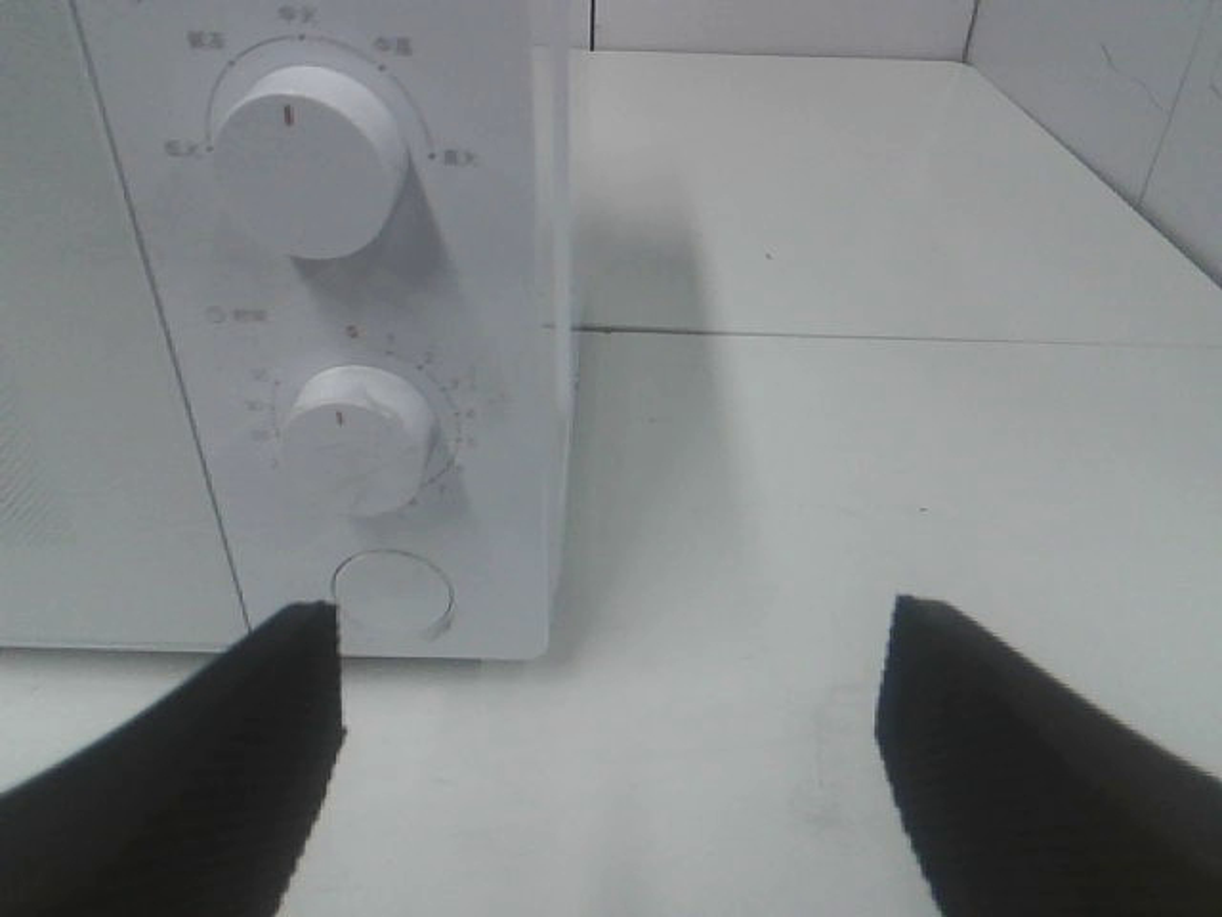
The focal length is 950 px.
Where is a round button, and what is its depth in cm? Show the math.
Location: (392, 595)
Opposite edges: (331, 589), (453, 596)
Span in pixels = sqrt((453 - 331)**2 + (596 - 589)**2) = 122 px
Real span ~ 3.6 cm
Depth = focal length * real span / span in pixels = 950 * 3.6 / 122 = 28.0 cm
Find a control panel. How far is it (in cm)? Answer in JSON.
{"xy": [487, 251], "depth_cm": 22.5}
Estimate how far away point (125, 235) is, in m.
0.224
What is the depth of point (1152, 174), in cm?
66.0
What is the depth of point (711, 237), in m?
0.620
